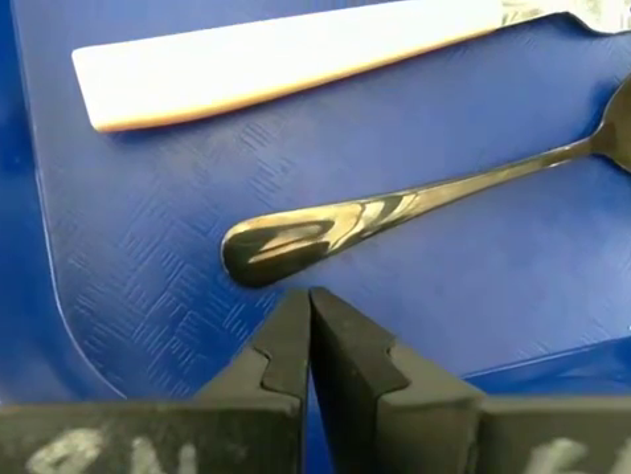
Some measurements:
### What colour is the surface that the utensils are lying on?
The surface is blue.

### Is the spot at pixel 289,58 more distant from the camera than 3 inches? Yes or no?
yes

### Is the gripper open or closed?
Closed, or very nearly

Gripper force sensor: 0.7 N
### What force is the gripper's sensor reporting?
0.7 N

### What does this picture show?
A dark gripper points at a shiny metal spoon and a white-handled utensil lying on a blue textured surface with a raised rim.

